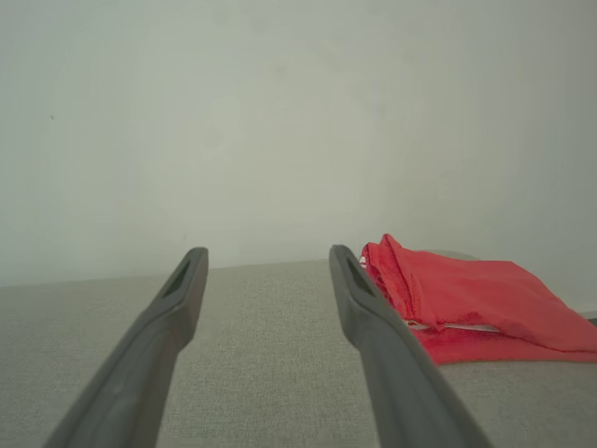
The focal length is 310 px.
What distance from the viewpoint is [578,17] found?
1.717 feet

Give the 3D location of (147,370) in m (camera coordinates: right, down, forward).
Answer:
(-0.032, 0.031, 0.061)

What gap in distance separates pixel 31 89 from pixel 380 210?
649 millimetres

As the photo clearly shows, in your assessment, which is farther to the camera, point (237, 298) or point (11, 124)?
point (11, 124)

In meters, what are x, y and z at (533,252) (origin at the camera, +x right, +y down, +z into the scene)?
(0.479, 0.058, 0.637)

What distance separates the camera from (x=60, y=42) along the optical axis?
1.567ft

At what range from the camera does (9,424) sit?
0.205 m

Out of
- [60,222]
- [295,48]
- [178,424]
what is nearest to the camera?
[178,424]

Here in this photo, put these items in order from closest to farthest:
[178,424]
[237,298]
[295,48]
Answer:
[178,424], [237,298], [295,48]

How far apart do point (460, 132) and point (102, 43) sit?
2.019 feet

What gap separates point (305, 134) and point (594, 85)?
51.0 centimetres

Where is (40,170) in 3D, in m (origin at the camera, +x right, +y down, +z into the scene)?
(-0.477, -0.101, 0.534)

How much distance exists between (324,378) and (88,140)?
1.814ft

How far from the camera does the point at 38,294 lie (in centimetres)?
39.2

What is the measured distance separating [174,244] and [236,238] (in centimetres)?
12.5

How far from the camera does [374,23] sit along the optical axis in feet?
1.655

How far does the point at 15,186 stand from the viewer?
1.774 feet

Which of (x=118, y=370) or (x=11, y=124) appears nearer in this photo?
(x=118, y=370)

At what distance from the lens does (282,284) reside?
0.388 metres

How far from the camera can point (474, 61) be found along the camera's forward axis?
529 mm

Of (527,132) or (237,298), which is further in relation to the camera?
(527,132)

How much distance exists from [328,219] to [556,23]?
0.489 metres

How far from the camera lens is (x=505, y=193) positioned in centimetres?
59.6
